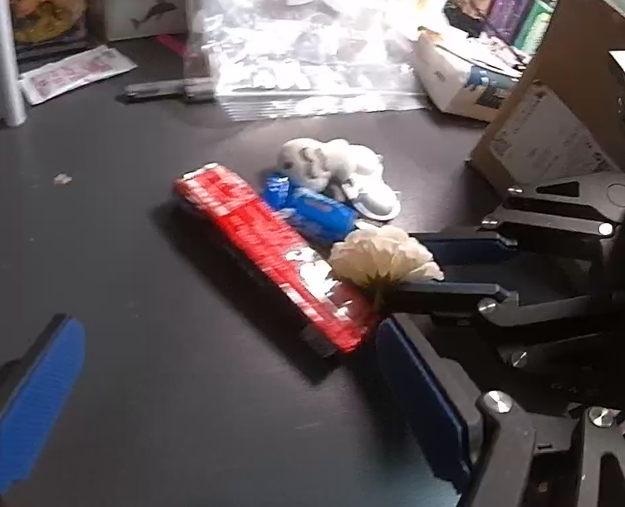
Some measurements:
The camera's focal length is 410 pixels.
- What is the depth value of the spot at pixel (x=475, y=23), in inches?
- 19.4 inches from the camera.
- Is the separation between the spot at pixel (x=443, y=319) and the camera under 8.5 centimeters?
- No.
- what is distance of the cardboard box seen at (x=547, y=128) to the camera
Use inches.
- Looks like 10.2 inches.
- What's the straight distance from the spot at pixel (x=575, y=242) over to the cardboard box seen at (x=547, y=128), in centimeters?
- roughly 13.7 centimeters
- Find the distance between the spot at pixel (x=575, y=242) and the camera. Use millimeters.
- I'd say 164 millimeters.
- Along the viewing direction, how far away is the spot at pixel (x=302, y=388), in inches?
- The depth is 7.1 inches.
